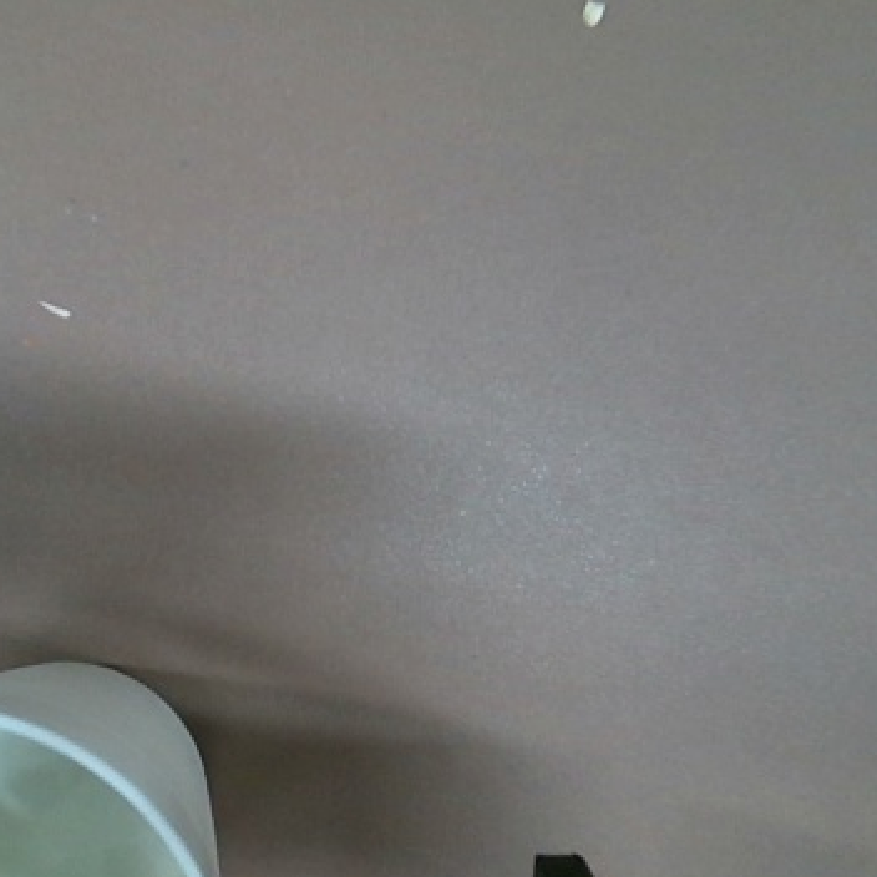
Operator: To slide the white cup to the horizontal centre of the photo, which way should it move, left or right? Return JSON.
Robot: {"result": "right"}
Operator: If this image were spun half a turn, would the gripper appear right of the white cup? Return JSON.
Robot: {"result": "no"}
